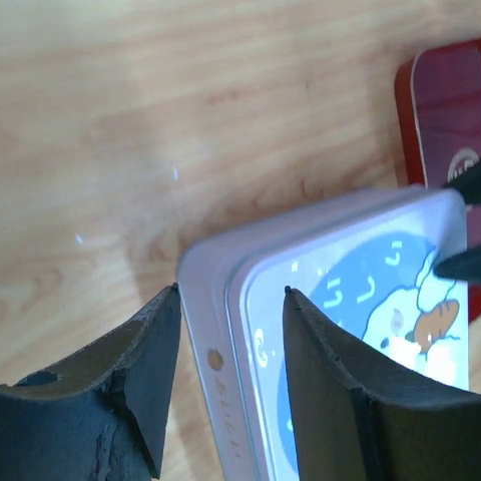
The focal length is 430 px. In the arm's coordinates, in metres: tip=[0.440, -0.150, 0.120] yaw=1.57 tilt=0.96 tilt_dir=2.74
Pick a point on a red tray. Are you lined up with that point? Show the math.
Red tray: pixel (462, 94)
Spot straight below the gripper: (137, 268)
Offset right in the picture ≈ 0.290 m
Offset up in the picture ≈ 0.144 m
Picture right, in the arm's axes = (cos(yaw), sin(yaw)) = (cos(1.57), sin(1.57)) = (0.001, 1.000)
Picture up, in the arm's axes = (-sin(yaw), cos(yaw)) = (-1.000, 0.001)
Move = offset right × picture right + offset up × picture up = 0.290 × (0.001, 1.000) + 0.144 × (-1.000, 0.001) = (-0.144, 0.290) m
Goal = tip + move = (0.440, -0.150) + (-0.144, 0.290) = (0.296, 0.140) m
Length of the move = √((-0.144)² + 0.290²) = 0.324 m
Lined up (within 0.02 m)? 0.324 ≥ 0.02, so no
